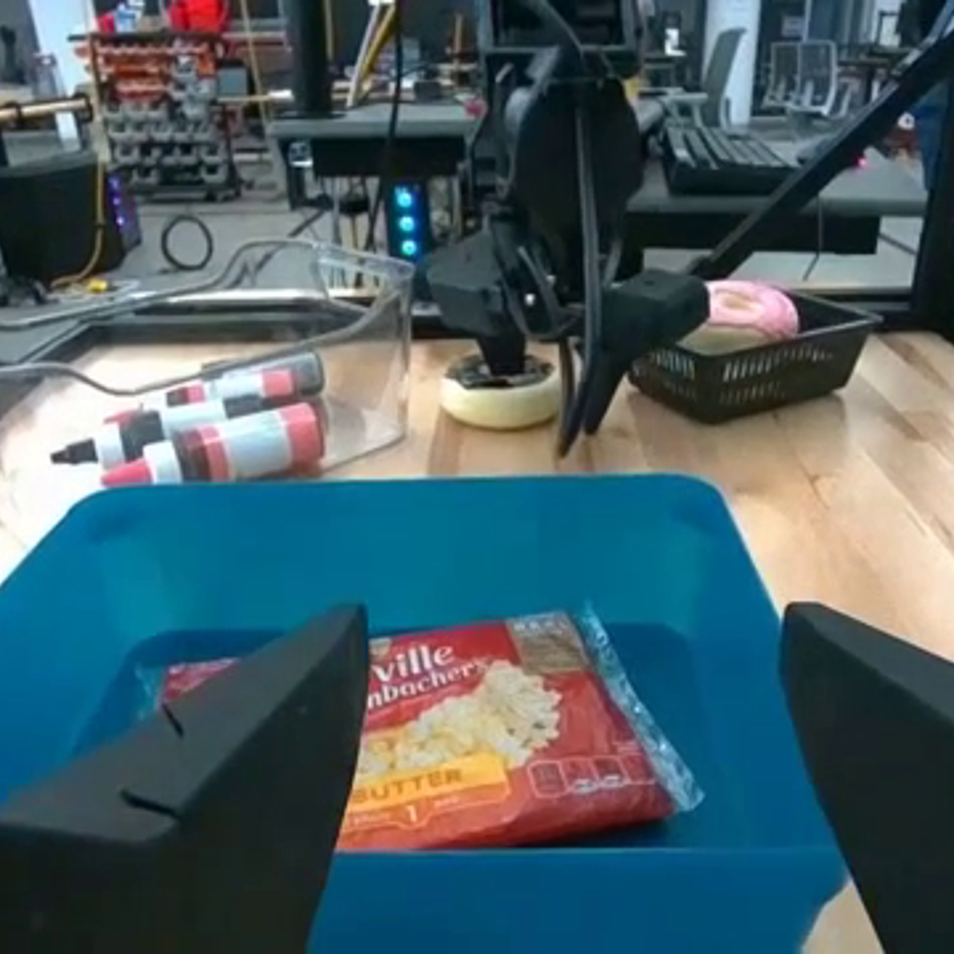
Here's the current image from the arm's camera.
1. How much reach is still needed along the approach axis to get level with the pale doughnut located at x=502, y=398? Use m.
0.436 metres
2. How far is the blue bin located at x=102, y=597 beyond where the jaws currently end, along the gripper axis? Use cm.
21.2 centimetres
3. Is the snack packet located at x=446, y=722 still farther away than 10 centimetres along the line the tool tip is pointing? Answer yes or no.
Yes
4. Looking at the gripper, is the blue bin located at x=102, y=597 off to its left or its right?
Left
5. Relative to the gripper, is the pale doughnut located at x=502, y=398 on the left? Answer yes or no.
Yes
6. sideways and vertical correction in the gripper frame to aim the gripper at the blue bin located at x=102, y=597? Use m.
Left: 0.173 metres; down: 0.105 metres
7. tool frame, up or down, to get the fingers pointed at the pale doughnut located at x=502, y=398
Down
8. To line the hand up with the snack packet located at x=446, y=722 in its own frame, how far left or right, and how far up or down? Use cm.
Left: 3.0 centimetres; down: 11.9 centimetres
